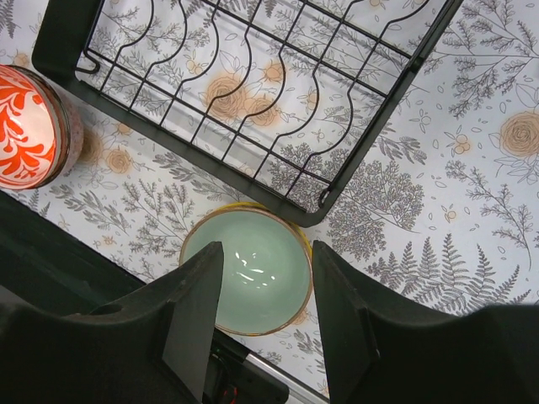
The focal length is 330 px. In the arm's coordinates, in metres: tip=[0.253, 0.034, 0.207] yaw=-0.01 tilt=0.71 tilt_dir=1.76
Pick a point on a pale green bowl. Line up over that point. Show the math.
Pale green bowl: at (266, 288)
Going straight down, the gripper lands at: (300, 190)
Offset right in the image: about -0.028 m
Offset up in the image: about -0.090 m
Image right, in the arm's axes = (cos(yaw), sin(yaw)) = (cos(-0.01), sin(-0.01)) = (1.000, -0.010)
Image up, in the arm's axes = (-sin(yaw), cos(yaw)) = (0.010, 1.000)
Move = offset right * image right + offset up * image up = -0.028 * (1.000, -0.010) + (-0.090) * (0.010, 1.000) = (-0.029, -0.090) m
New position = tip + move = (0.253, 0.034) + (-0.029, -0.090) = (0.224, -0.056) m
Distance to move = sqrt((-0.029)^2 + (-0.090)^2) = 0.095 m
Already lined up (within 0.02 m)? 0.095 >= 0.02, so no
